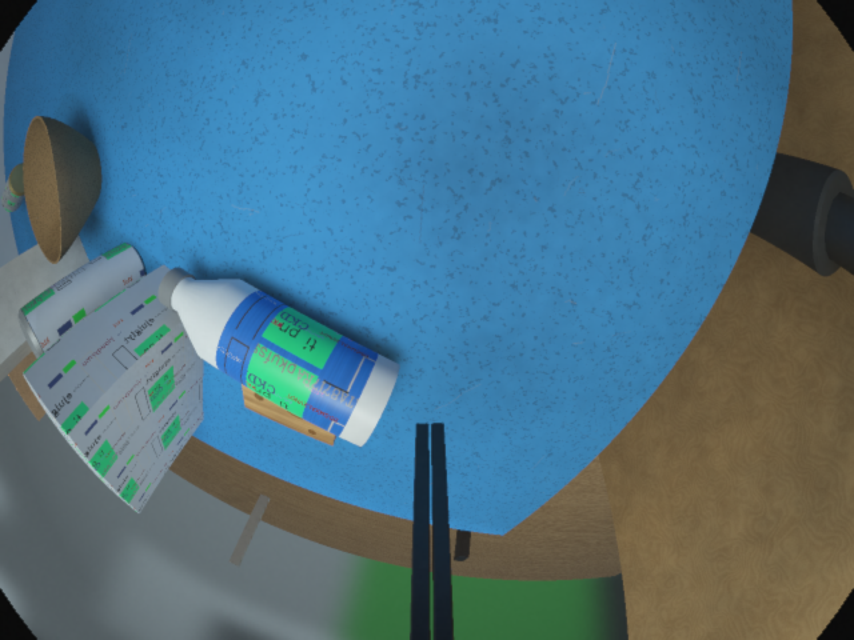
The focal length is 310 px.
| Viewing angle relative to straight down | 32° |
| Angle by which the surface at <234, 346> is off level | 30° |
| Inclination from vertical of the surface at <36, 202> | 22° |
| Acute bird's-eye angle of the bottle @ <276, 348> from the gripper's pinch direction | 28° |
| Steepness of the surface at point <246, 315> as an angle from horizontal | 68° |
